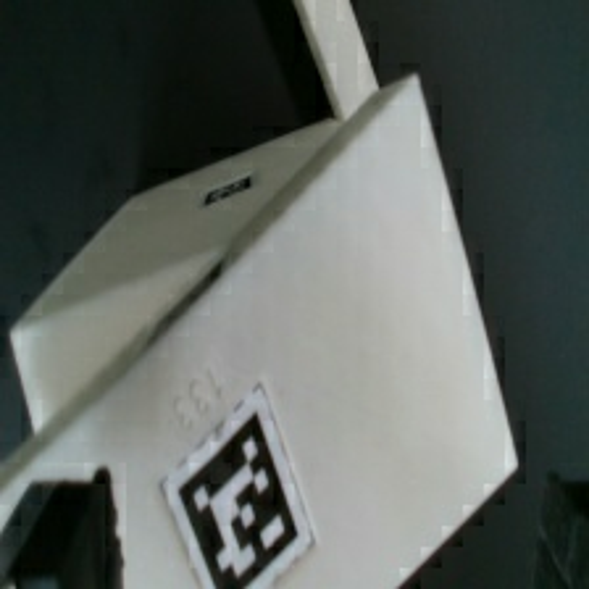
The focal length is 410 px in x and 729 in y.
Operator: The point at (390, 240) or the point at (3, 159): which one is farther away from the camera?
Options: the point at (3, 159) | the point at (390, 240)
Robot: the point at (3, 159)
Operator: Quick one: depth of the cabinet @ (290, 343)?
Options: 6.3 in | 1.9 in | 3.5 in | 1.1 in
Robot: 3.5 in
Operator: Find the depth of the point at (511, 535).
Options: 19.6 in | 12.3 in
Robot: 12.3 in
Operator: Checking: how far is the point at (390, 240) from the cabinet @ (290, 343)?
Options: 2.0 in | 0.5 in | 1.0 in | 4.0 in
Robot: 1.0 in
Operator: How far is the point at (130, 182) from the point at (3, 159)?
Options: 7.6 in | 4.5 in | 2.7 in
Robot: 2.7 in
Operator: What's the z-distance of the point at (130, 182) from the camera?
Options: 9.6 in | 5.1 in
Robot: 9.6 in
